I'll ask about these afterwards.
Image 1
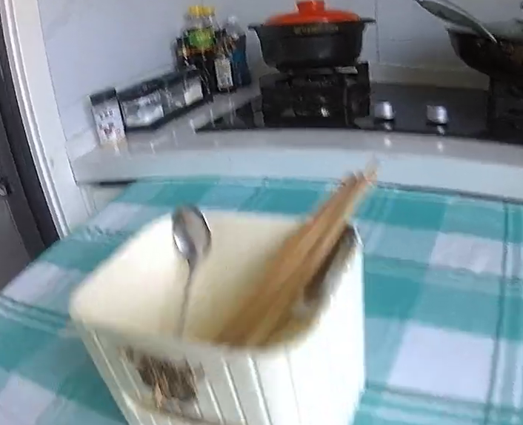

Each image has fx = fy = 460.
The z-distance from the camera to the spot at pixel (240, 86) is 120.4 centimeters.
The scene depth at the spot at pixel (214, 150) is 72.4 centimeters.
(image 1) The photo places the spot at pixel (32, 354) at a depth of 42.4 centimeters.
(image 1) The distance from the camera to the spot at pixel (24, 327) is 47.4 centimeters.
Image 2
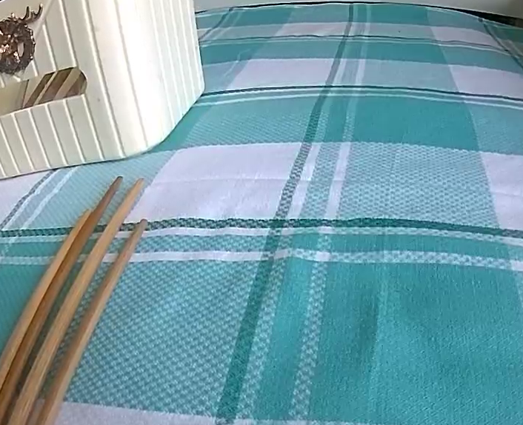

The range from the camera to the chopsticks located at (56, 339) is 16.0 centimeters.
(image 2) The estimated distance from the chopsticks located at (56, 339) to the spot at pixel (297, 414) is 9.9 centimeters.
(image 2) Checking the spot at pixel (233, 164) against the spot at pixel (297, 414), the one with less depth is the spot at pixel (297, 414).
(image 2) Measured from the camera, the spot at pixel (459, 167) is 22.6 centimeters away.
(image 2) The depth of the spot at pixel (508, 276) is 15.7 centimeters.
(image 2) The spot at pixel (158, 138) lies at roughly 28.7 centimeters from the camera.
